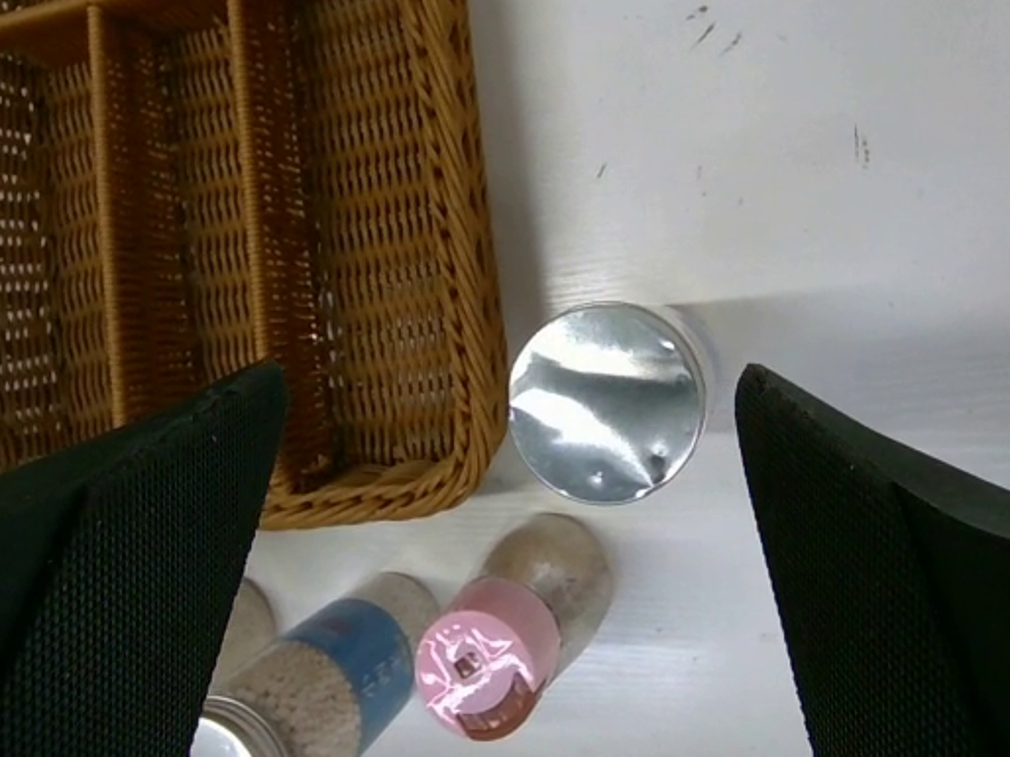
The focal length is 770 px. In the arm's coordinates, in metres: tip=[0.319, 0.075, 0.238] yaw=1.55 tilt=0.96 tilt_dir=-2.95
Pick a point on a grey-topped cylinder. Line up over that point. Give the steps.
Grey-topped cylinder: at (610, 384)
Spot straight below the gripper: (595, 361)
Gap right in the picture: about 0.004 m
Gap up in the picture: about -0.006 m
Picture right, in the arm's axes = (cos(yaw), sin(yaw)) = (cos(1.55), sin(1.55)) = (0.021, 1.000)
Picture up, in the arm's axes = (-sin(yaw), cos(yaw)) = (-1.000, 0.021)
Move = gap right * picture right + gap up * picture up = 0.004 * (0.021, 1.000) + (-0.006) * (-1.000, 0.021) = (0.006, 0.004) m
Goal = tip + move = (0.319, 0.075) + (0.006, 0.004) = (0.325, 0.079) m
Distance to move = sqrt(0.006^2 + 0.004^2) = 0.007 m
Already lined up (within 0.02 m)? 0.007 < 0.02, so yes
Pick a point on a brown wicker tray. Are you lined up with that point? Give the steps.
Brown wicker tray: at (209, 97)
Spot straight below the gripper: (595, 361)
Gap right in the picture: about -0.250 m
Gap up in the picture: about 0.137 m
Picture right, in the arm's axes = (cos(yaw), sin(yaw)) = (cos(1.55), sin(1.55)) = (0.021, 1.000)
Picture up, in the arm's axes = (-sin(yaw), cos(yaw)) = (-1.000, 0.021)
Move = gap right * picture right + gap up * picture up = -0.250 * (0.021, 1.000) + 0.137 * (-1.000, 0.021) = (-0.142, -0.247) m
Goal = tip + move = (0.319, 0.075) + (-0.142, -0.247) = (0.177, -0.172) m
Distance to move = sqrt((-0.142)^2 + (-0.247)^2) = 0.285 m
Lined up (within 0.02 m)? 0.285 >= 0.02, so no
